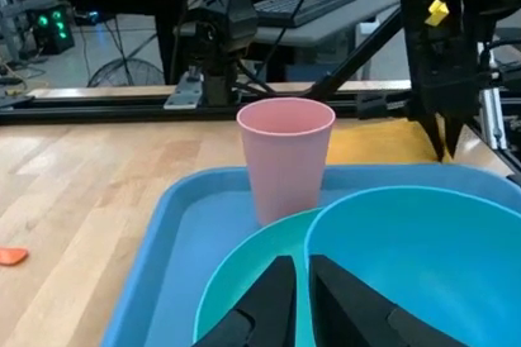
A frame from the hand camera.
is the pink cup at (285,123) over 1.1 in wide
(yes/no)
yes
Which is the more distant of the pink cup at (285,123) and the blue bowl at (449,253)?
the pink cup
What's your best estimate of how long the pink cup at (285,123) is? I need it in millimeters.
102 mm
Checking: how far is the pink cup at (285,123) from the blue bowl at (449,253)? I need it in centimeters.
18.0 cm
